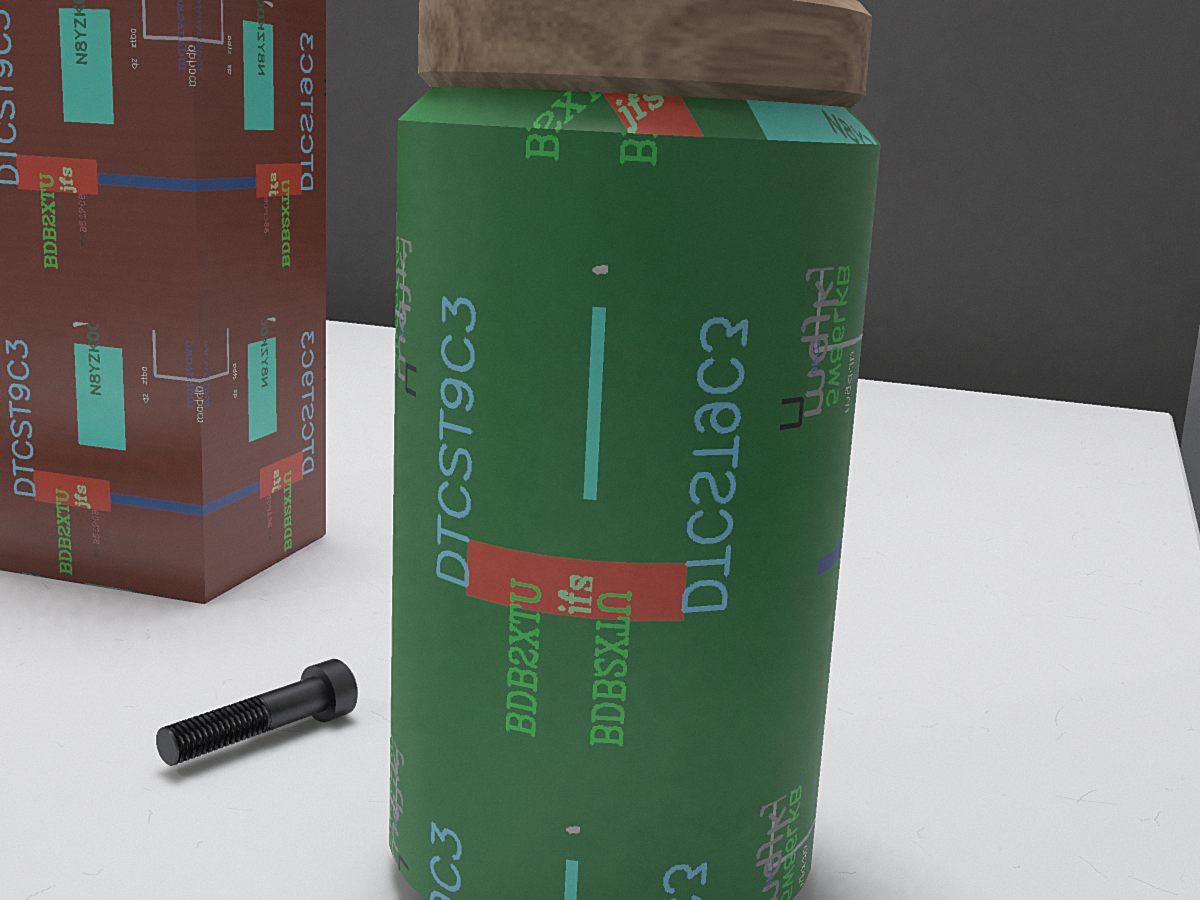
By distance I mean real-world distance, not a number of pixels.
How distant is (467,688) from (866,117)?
61.0cm

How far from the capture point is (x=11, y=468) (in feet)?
1.172

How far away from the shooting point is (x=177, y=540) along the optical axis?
1.137ft

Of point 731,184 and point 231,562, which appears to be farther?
point 231,562

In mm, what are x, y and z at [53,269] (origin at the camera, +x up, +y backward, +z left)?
(46, -340, 139)

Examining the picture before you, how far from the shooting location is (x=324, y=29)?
37.3 cm

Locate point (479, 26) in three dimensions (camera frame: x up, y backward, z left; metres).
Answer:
(0.057, -0.180, 0.016)

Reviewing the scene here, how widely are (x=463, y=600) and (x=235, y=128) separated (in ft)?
0.619

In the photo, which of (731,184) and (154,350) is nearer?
(731,184)

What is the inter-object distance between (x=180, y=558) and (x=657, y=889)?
193 mm

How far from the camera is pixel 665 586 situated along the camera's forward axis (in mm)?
187

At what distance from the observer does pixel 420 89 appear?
2.729ft

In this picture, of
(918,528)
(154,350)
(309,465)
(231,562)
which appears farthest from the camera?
(918,528)

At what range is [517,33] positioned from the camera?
0.177 metres

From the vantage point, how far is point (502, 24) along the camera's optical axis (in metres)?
0.178

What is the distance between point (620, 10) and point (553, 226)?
2.9 centimetres

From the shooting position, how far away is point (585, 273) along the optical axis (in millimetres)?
177
